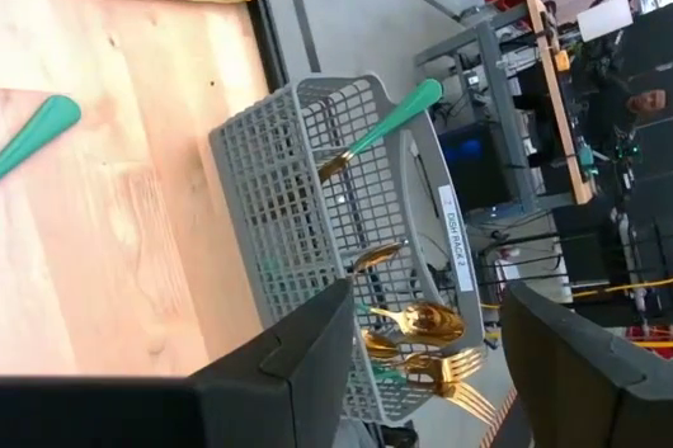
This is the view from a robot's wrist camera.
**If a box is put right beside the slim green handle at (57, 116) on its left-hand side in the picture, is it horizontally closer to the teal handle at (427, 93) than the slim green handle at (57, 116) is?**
no

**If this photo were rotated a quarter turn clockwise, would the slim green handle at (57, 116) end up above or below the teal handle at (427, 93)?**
above

